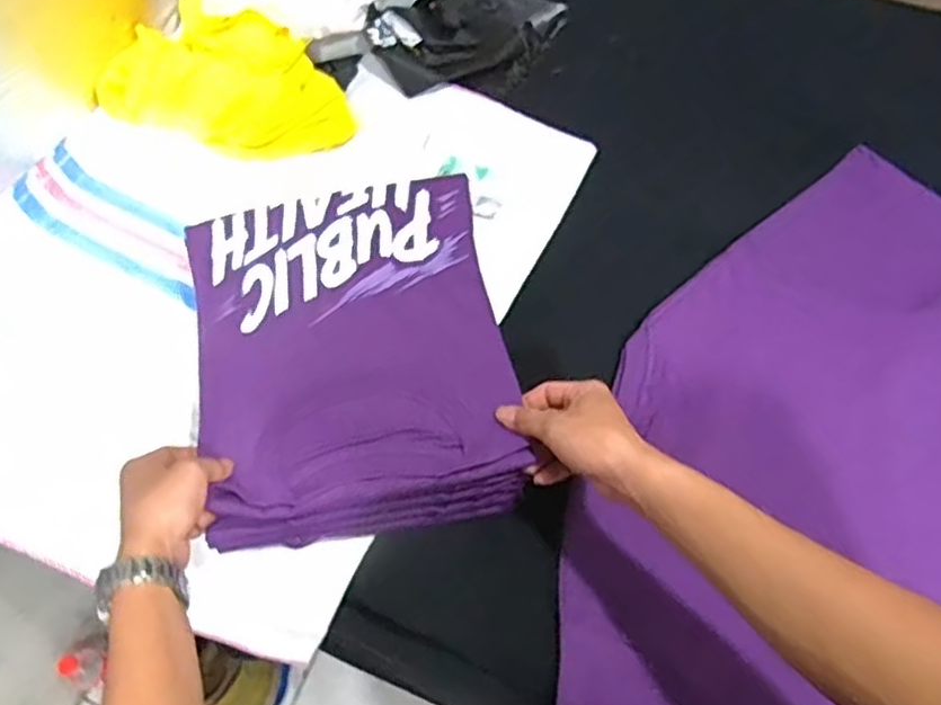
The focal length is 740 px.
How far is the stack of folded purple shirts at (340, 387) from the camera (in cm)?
69.0
